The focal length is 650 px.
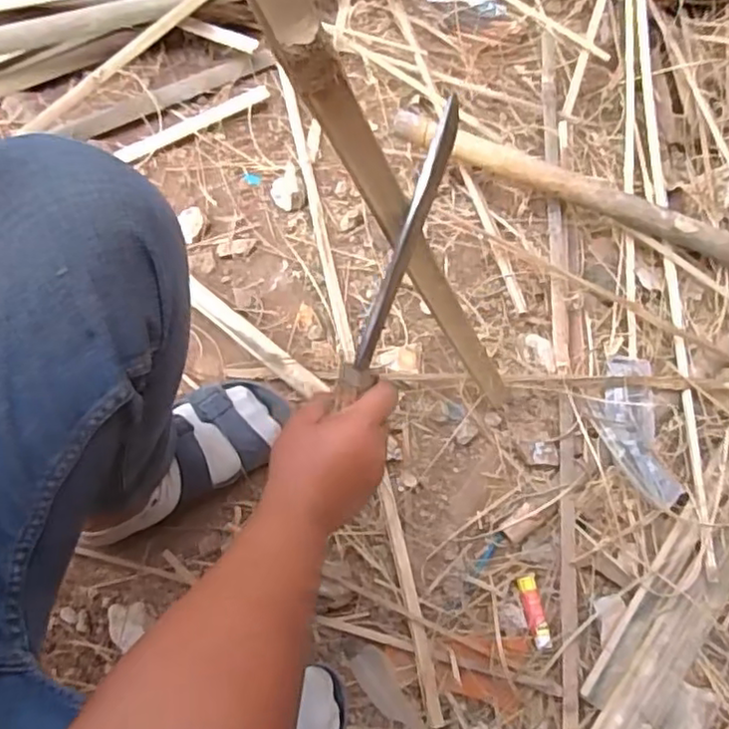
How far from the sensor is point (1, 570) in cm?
39.4

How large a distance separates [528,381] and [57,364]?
555 millimetres

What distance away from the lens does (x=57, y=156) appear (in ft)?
1.203

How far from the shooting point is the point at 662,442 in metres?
0.771

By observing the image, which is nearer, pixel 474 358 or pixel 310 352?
pixel 474 358

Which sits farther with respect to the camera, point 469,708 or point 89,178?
point 469,708

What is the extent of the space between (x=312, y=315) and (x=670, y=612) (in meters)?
0.525

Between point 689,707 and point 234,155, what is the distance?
0.846 metres

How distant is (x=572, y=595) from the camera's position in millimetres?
726

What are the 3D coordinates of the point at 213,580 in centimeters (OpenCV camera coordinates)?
(-8.9, 12.8, 38.4)

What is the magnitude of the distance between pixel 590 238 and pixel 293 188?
395 millimetres

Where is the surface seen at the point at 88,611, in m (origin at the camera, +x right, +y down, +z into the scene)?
(-0.292, 0.261, 0.684)

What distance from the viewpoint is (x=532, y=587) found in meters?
0.720

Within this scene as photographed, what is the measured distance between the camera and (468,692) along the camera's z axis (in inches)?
27.00

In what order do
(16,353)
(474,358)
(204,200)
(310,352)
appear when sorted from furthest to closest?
(204,200), (310,352), (474,358), (16,353)

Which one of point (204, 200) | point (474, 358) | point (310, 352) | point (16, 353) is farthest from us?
point (204, 200)

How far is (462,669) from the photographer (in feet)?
2.237

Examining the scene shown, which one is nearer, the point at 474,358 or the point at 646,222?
the point at 474,358

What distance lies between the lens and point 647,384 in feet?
2.530

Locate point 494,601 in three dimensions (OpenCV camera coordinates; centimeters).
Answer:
(14.1, 25.6, 70.5)

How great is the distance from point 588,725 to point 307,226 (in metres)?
0.654

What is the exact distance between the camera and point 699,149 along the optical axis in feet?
2.960

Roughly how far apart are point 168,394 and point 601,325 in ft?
1.838
